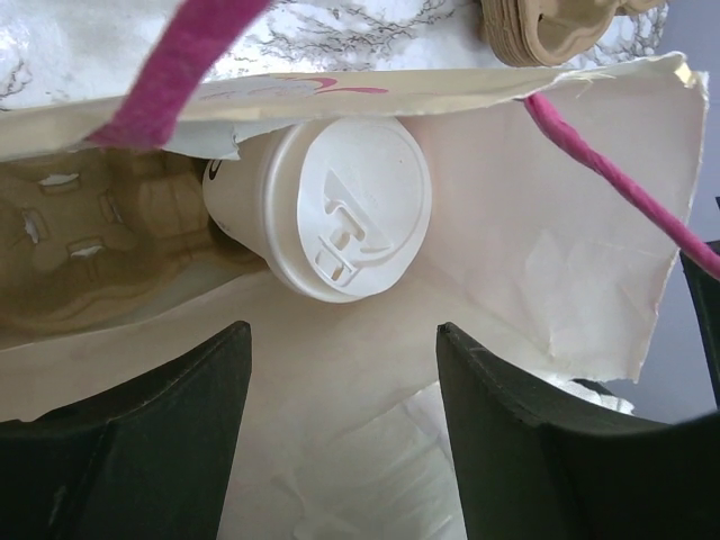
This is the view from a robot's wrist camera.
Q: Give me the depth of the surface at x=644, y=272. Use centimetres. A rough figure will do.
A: 14
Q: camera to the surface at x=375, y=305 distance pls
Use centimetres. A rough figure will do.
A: 23
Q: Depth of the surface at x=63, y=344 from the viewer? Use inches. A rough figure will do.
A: 9
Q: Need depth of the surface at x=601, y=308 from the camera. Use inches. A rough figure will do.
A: 6
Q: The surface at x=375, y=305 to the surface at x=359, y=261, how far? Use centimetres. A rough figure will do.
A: 4
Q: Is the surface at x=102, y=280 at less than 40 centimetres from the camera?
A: yes
